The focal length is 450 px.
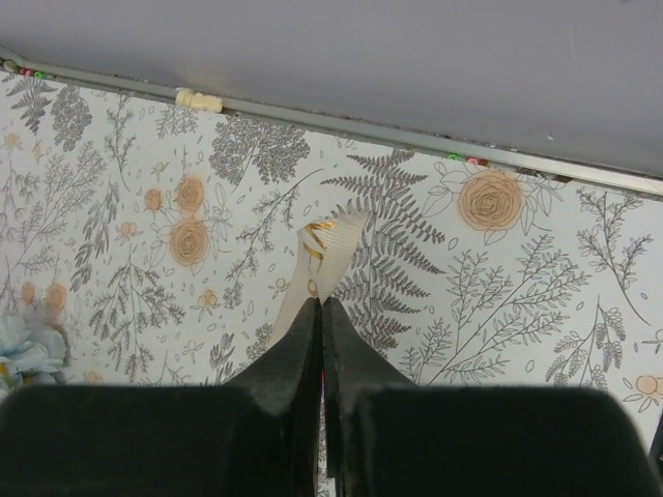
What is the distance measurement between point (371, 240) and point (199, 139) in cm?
17.5

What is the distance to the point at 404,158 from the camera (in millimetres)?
315

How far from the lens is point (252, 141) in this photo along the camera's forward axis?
1.180 ft

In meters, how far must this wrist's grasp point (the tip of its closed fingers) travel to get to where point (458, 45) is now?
0.154

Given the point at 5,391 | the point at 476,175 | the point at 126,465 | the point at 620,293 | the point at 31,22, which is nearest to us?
the point at 126,465

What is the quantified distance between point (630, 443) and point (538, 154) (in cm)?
32.6

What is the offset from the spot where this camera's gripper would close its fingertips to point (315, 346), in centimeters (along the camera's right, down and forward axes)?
(-0.1, 0.2, -4.8)

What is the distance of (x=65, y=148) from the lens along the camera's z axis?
43.3 cm

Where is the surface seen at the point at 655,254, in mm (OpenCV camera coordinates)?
(187, 3, 259)

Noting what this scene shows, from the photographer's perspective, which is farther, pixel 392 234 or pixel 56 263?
pixel 56 263

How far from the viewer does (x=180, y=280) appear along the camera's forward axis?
371 millimetres

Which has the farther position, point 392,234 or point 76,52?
point 76,52

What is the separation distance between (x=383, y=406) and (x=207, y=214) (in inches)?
13.93

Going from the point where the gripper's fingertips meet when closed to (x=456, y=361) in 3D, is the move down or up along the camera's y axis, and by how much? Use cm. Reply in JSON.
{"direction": "down", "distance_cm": 5.4}

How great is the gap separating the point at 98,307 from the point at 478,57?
364 mm

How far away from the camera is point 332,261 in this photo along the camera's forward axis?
144 mm

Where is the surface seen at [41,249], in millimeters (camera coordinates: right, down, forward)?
(-283, 1, 431)

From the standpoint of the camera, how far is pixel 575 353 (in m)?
0.268

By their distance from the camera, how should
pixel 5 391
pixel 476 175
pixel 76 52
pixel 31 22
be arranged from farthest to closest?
pixel 76 52, pixel 31 22, pixel 5 391, pixel 476 175

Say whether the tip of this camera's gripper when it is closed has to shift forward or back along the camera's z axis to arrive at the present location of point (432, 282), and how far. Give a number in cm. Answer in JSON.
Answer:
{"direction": "forward", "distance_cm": 15.2}

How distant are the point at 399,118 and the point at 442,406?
0.330 metres

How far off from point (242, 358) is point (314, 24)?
23.7cm

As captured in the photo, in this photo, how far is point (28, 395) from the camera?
0.033m

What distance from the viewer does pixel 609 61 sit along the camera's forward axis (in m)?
0.196

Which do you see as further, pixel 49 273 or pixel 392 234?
pixel 49 273

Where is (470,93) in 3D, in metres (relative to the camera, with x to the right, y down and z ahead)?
(0.083, -0.092, 0.267)

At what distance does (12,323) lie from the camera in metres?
0.362
